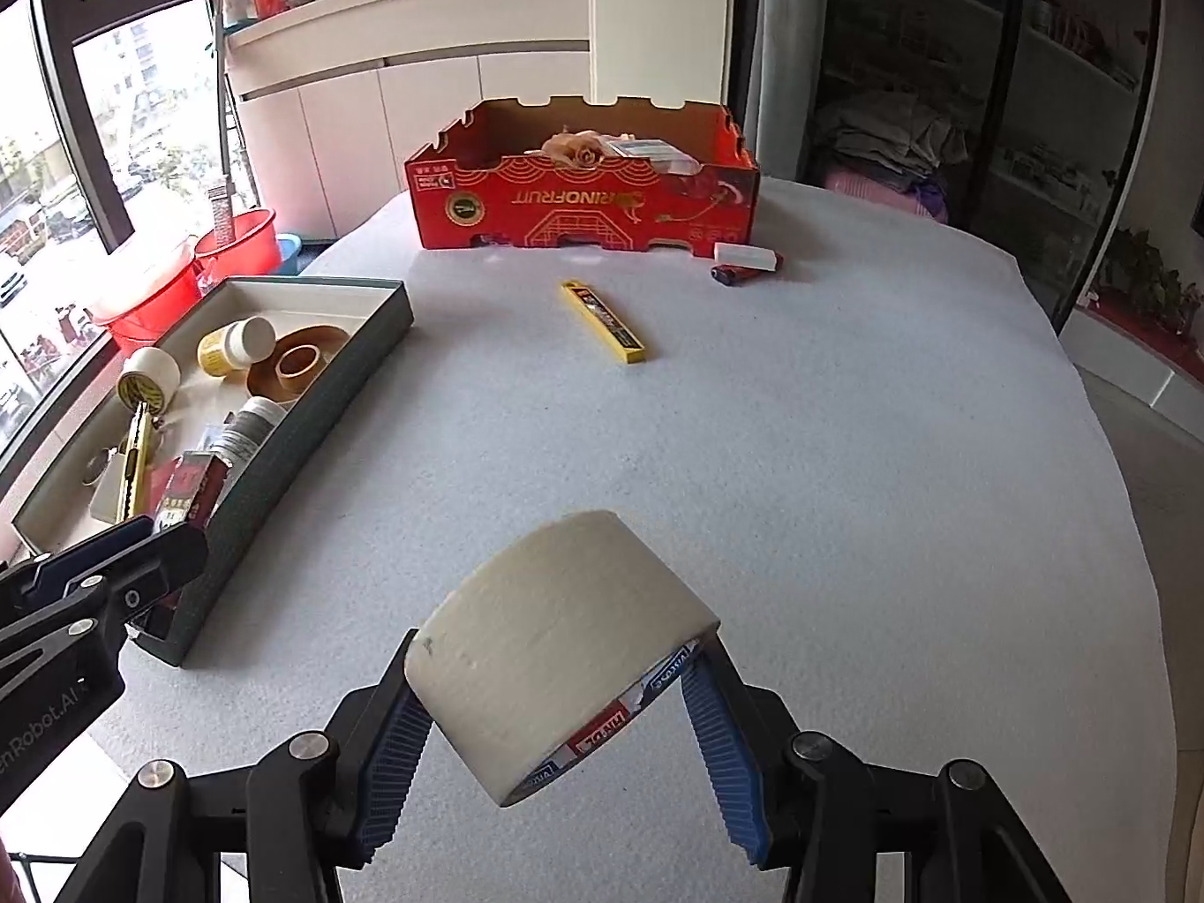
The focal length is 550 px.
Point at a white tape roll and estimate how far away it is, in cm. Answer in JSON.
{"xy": [568, 631], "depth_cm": 8.2}
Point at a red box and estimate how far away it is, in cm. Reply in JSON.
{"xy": [479, 189], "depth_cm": 39.1}
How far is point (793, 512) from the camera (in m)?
0.264
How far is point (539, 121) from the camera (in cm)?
52.6
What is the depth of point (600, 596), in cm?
8.6
